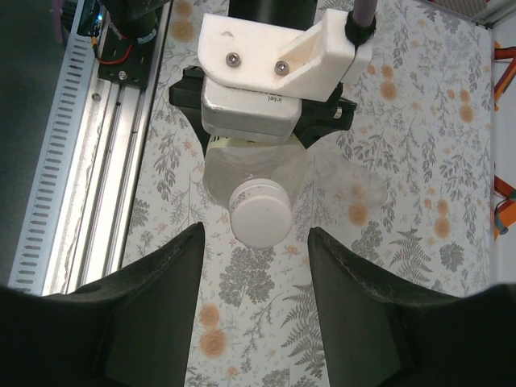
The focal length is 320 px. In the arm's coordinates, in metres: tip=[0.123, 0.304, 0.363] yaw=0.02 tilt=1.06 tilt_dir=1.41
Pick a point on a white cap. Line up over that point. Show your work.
White cap: at (260, 209)
Where the gripper would land: (255, 232)
Gap right in the image ~ 0.000 m
Gap up in the image ~ 0.010 m
Image right, in the arm's axes = (cos(yaw), sin(yaw)) = (cos(0.02), sin(0.02)) = (1.000, 0.020)
Image up, in the arm's axes = (-sin(yaw), cos(yaw)) = (-0.020, 1.000)
Move = gap right * image right + gap up * image up = 0.000 * (1.000, 0.020) + 0.010 * (-0.020, 1.000) = (0.000, 0.010) m
Target = tip + move = (0.123, 0.304) + (0.000, 0.010) = (0.123, 0.314) m
Distance to move = sqrt(0.000**2 + 0.010**2) = 0.010 m
Lined up already (within 0.02 m)? 0.010 < 0.02, so yes
